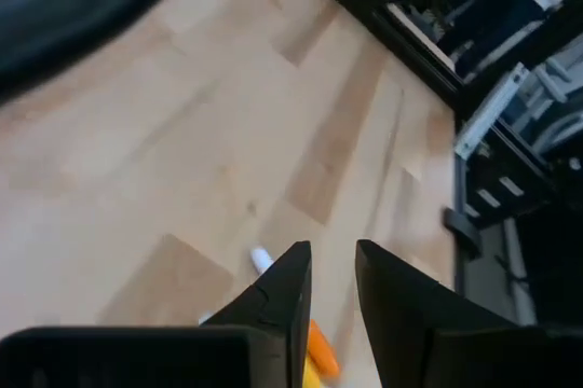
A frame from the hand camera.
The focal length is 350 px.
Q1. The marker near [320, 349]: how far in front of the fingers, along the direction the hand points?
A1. 6.1 cm.

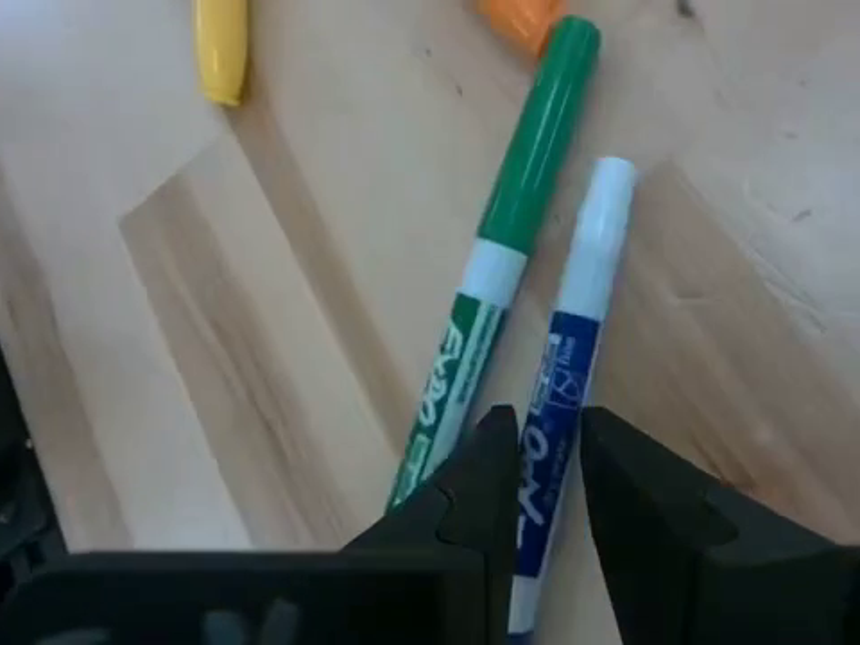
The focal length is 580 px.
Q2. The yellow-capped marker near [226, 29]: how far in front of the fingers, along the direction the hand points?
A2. 6.1 cm.

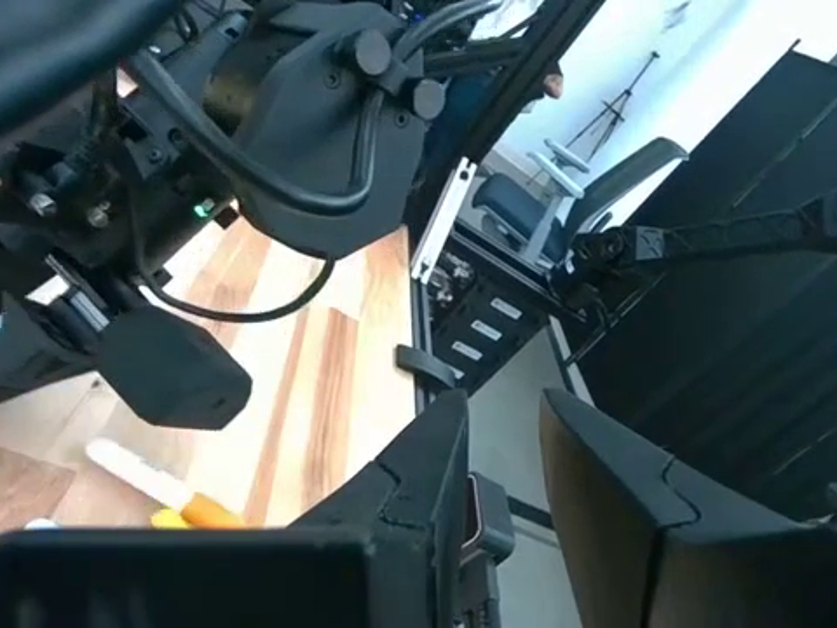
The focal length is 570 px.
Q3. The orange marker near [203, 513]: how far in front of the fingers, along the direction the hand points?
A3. 11.4 cm.

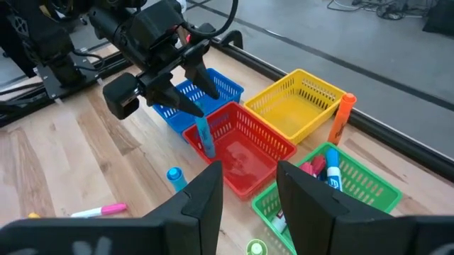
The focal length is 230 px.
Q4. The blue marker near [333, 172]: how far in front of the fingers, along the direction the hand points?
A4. 17.3 cm.

